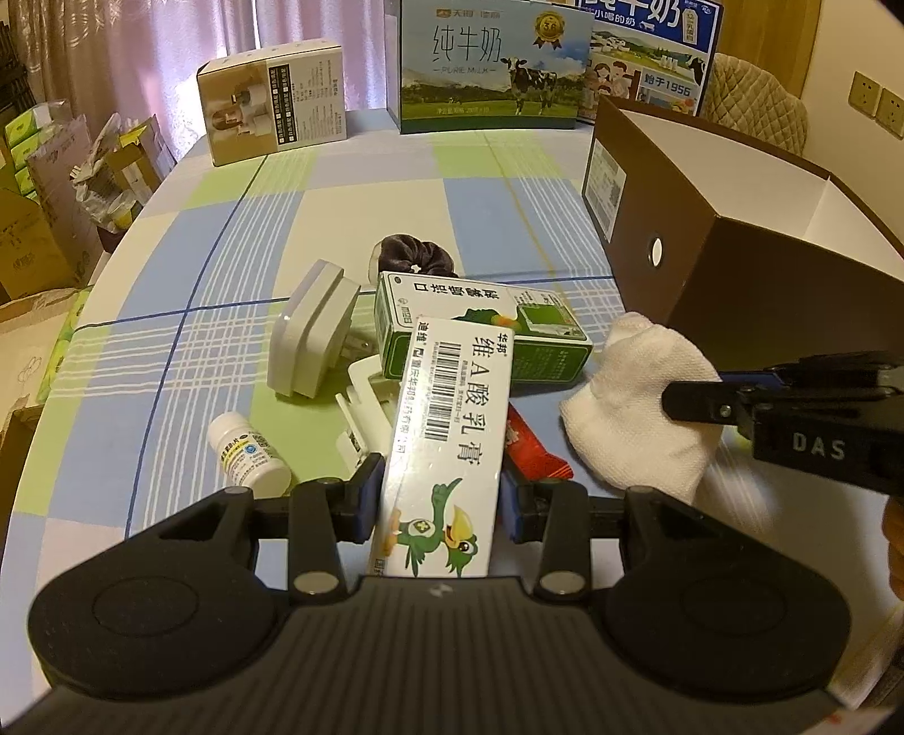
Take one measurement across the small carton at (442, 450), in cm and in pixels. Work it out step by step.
Actual size ≈ 3.7 cm
Edge pixels: (392, 443), (501, 460)
Size in the image = √((501 - 392)² + (460 - 443)²) = 110 px
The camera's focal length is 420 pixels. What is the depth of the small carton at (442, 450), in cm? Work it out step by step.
Depth = focal length × actual size / size in the image = 420 × 3.7 / 110 = 14.1 cm
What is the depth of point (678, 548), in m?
0.063
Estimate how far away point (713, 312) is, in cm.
21.4
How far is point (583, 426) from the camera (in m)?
0.207
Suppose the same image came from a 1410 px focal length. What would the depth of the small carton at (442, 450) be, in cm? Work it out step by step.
Depth = focal length × actual size / size in the image = 1410 × 3.7 / 110 = 47.4 cm
